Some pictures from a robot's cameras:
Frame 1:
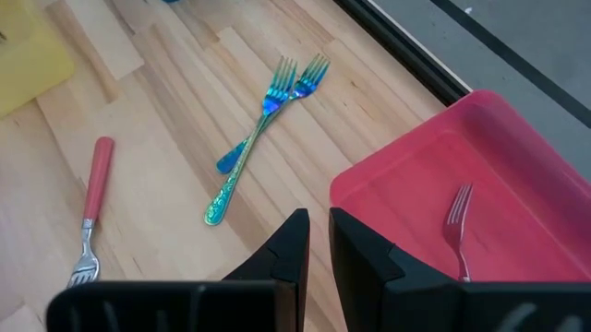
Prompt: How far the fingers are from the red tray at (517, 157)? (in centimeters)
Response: 27.1cm

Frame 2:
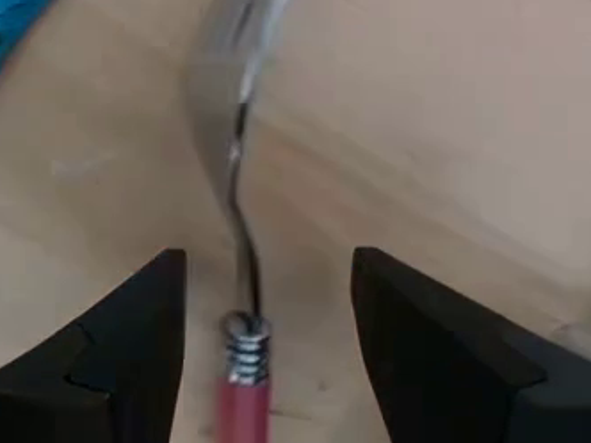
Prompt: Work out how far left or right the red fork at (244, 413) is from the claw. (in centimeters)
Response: left: 0.6cm

